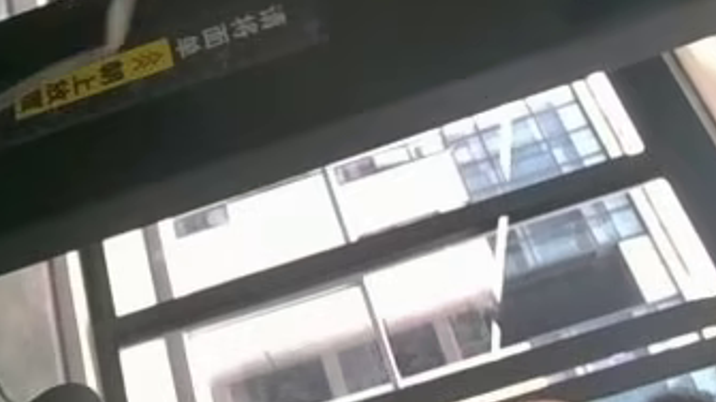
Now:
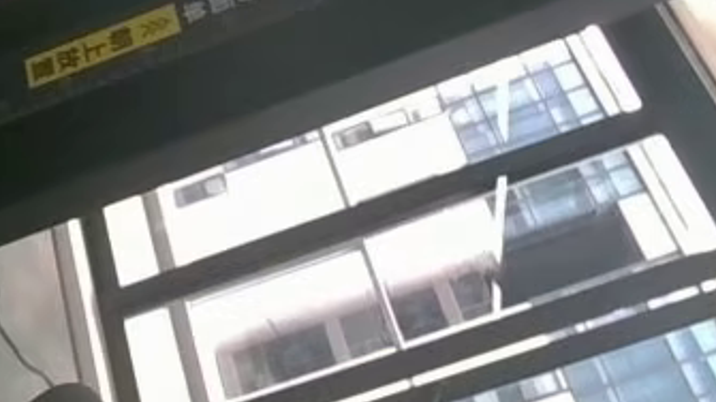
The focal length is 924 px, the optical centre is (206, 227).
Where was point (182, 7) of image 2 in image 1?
[176, 42]
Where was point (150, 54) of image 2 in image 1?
[142, 88]
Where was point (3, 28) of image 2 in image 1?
out of view
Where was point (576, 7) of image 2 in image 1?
[582, 52]
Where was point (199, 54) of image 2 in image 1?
[196, 88]
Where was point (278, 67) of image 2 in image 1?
[273, 105]
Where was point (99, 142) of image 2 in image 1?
[87, 177]
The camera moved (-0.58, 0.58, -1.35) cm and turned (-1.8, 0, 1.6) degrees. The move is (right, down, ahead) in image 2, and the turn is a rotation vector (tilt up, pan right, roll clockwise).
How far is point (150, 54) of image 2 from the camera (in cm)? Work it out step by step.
Match in image 1: (142, 88)
Lens distortion: small
Without the rotation = (142, 88) rotated by (1.8, 0, -1.6) degrees = (137, 60)
Parallax in x = 137 - 150 = -13 px
Pixels from centre = 137 - 206 = -69 px
Depth = (focal length * move right - pixels from centre * move ahead) / parallax = (924 * (-0.58) - (-69) * (-1.35)) / (-13) = (-535.92 - 93.15) / (-13) = -629.07 / (-13) = 48.4 cm
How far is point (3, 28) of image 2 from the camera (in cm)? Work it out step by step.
Match in image 1: out of view, so can't triangulate
Estimated depth: about 52.6 cm
